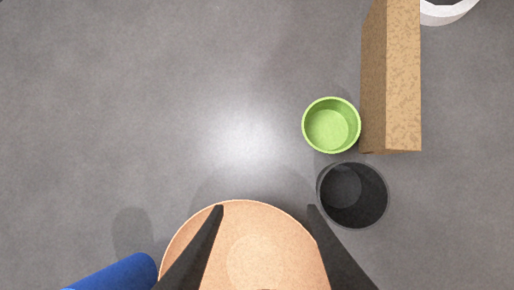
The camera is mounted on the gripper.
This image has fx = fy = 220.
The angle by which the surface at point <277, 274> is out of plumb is 89 degrees.
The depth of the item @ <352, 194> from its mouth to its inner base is 6.9 cm.
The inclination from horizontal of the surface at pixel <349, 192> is 0 degrees.
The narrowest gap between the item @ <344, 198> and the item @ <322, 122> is 0.9 cm.
